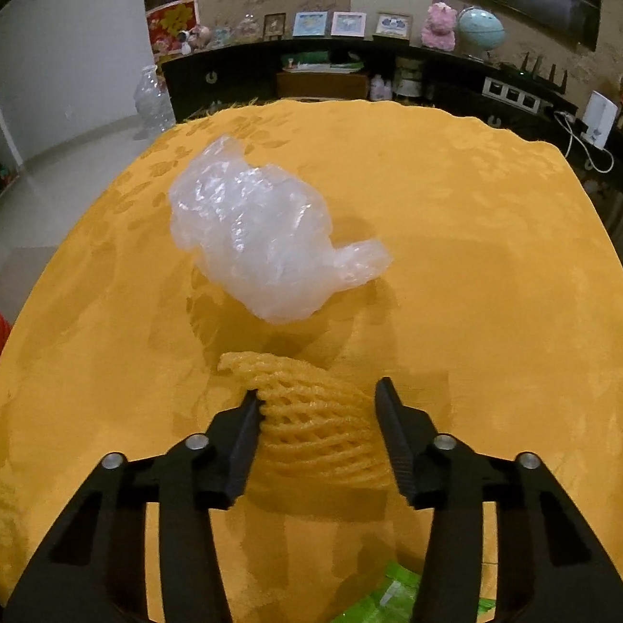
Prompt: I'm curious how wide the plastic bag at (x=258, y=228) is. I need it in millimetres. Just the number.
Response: 63

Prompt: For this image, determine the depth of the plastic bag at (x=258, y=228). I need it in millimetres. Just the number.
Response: 115

